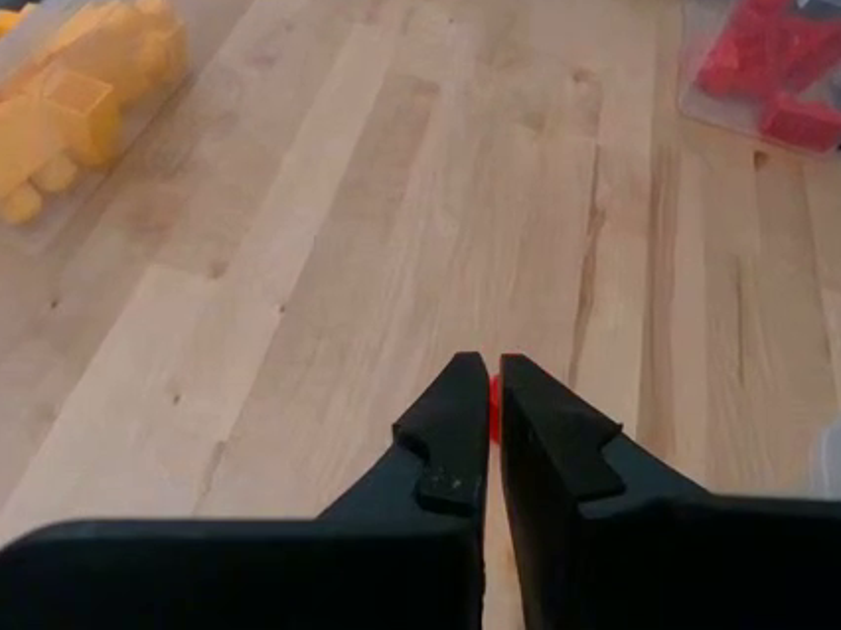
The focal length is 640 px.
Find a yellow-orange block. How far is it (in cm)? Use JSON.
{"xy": [79, 99], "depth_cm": 40.6}
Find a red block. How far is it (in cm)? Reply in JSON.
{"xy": [804, 125], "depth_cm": 56.4}
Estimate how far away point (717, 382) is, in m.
0.433
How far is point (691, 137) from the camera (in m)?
0.570
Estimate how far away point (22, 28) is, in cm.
30.7
